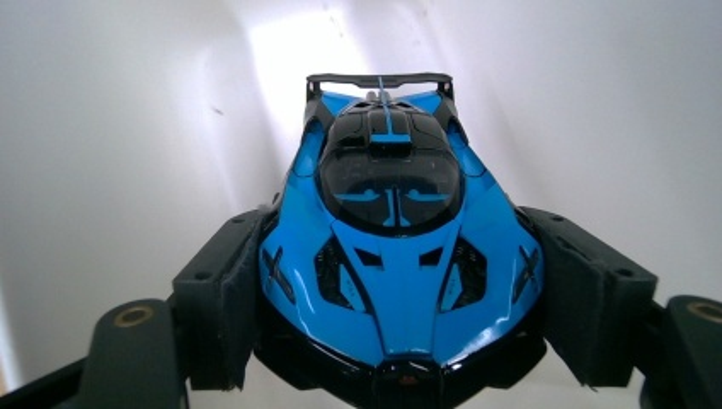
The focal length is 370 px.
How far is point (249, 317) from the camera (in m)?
0.08
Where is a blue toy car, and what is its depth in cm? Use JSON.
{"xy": [402, 261], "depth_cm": 7.6}
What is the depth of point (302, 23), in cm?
24.4
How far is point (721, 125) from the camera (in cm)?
26.3
